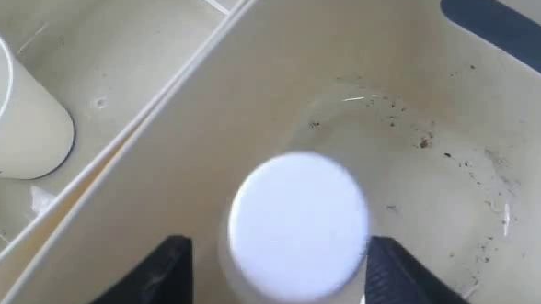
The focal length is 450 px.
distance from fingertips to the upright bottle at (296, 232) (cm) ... 1.0
